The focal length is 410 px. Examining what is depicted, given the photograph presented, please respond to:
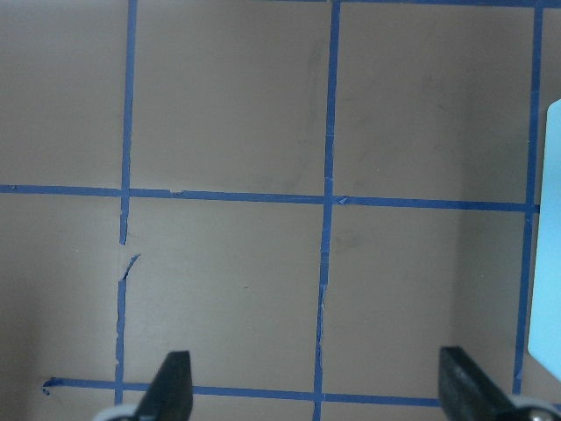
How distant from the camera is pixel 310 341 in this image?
19.43 inches

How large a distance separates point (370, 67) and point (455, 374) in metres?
0.414

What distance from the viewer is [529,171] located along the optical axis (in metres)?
0.478

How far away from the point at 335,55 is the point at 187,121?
194 mm

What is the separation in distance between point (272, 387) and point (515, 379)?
11.63 inches

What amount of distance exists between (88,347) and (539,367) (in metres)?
0.551

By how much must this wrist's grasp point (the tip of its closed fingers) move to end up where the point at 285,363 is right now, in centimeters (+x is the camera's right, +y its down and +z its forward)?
(-1.1, 13.0, 33.6)

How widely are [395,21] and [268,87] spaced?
0.168 m

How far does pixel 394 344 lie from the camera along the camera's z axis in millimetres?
491

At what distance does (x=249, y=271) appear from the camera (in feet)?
1.618

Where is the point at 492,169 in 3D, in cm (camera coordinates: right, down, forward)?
(24.5, -4.5, 48.0)

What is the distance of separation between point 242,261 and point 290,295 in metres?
0.071

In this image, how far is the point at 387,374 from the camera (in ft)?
1.614

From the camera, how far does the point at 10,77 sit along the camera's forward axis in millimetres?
493

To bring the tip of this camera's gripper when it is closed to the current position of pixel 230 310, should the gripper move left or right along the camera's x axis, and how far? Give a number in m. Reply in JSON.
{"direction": "left", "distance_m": 0.078}

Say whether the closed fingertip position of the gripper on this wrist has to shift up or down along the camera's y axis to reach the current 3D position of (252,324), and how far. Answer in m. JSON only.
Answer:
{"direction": "down", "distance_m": 0.083}

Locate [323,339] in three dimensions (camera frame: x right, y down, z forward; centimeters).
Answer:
(4.6, 16.1, 49.3)

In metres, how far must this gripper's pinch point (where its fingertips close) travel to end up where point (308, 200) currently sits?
0.336

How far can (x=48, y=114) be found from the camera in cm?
49.3

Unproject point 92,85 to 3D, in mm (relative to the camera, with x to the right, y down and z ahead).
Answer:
(-234, -148, 490)

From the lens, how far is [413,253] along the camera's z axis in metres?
0.486

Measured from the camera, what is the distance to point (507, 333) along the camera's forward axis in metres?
0.486
